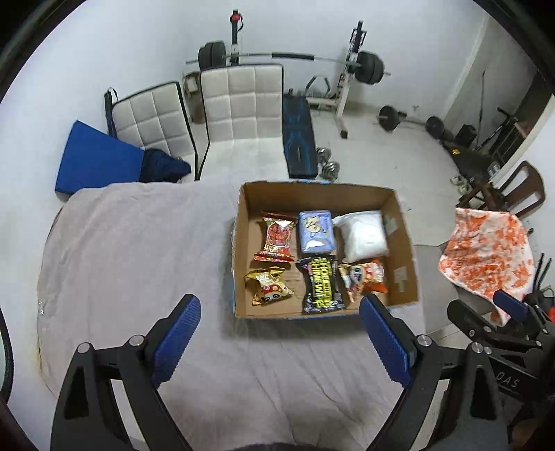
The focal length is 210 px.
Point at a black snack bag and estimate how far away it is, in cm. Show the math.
Location: (322, 298)
Edge pixels: (316, 256), (324, 312)
Apparent size = √((324 − 316)² + (312 − 256)²) = 57 px
Actual size ≈ 11.5 cm
Depth = focal length × actual size ÷ apparent size = 210 × 11.5 ÷ 57 = 42.4 cm
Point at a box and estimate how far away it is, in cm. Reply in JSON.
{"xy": [288, 198], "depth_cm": 44.7}
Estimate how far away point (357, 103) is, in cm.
186.9
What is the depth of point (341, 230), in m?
0.456
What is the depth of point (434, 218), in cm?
138.6
